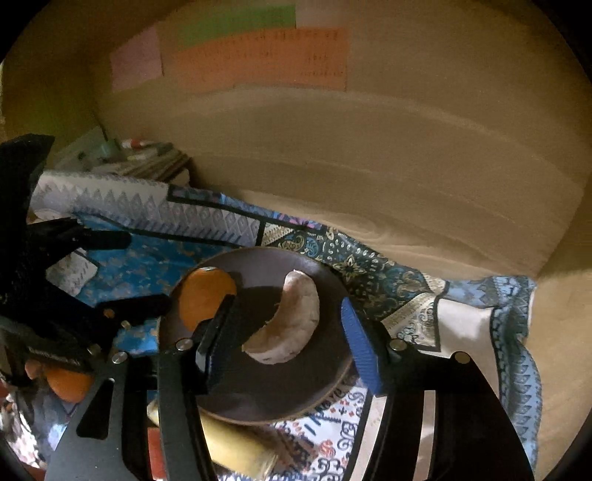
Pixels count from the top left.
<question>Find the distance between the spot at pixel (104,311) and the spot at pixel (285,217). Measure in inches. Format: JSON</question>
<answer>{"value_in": 9}</answer>
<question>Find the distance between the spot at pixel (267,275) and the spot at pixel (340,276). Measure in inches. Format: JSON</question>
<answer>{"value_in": 3}</answer>
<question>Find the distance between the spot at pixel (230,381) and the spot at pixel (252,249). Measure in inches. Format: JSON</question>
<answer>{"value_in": 6}</answer>
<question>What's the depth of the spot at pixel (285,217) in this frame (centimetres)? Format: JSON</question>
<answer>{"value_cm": 27}</answer>
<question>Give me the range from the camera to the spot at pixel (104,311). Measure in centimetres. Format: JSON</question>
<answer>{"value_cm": 9}</answer>
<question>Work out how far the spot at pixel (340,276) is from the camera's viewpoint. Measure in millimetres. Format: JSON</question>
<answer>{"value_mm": 268}</answer>
